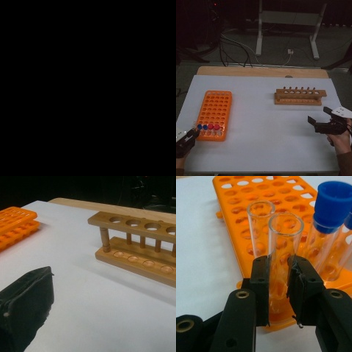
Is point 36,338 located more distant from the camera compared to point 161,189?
No
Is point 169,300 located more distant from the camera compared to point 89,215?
No
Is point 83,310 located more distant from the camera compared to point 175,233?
Yes
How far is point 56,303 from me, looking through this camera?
25.4cm
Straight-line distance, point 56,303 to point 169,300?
16.8cm
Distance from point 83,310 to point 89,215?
32.3cm
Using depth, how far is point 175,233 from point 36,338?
23.0cm
